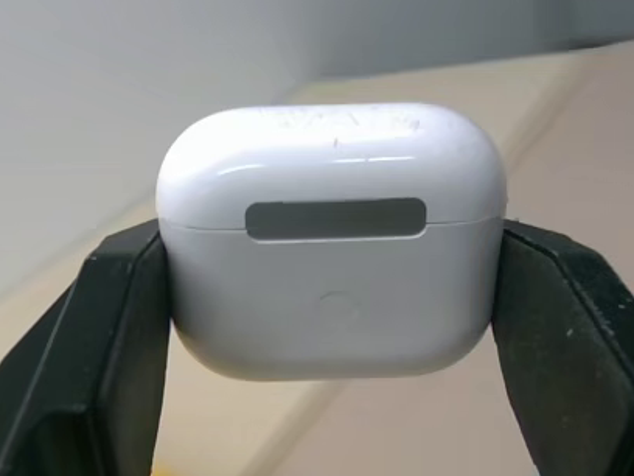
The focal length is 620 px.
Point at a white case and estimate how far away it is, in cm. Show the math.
Pixel: (331, 243)
Edge pixels: (166, 246), (498, 237)
Size in pixels = √((498 − 166)² + (246 − 237)²) = 332 px
Real size ≈ 4.7 cm
Distance = focal length × real size ÷ size in pixels = 620 × 4.7 ÷ 332 = 8.8 cm
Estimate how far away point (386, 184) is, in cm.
8.3
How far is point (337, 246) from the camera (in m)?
0.085
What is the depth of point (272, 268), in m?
0.086
